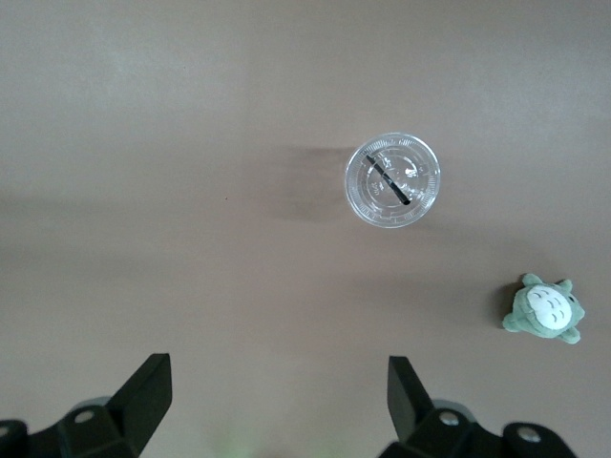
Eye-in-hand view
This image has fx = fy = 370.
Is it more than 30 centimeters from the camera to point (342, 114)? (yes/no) Yes.
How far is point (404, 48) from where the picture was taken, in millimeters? Depth: 477 millimeters.
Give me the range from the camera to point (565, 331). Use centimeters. 52.0 centimeters.
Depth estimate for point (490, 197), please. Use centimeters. Somewhere near 52.8 centimeters.
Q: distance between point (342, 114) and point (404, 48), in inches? Approximately 4.5 inches.
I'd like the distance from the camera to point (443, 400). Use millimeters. Approximately 614 millimeters.
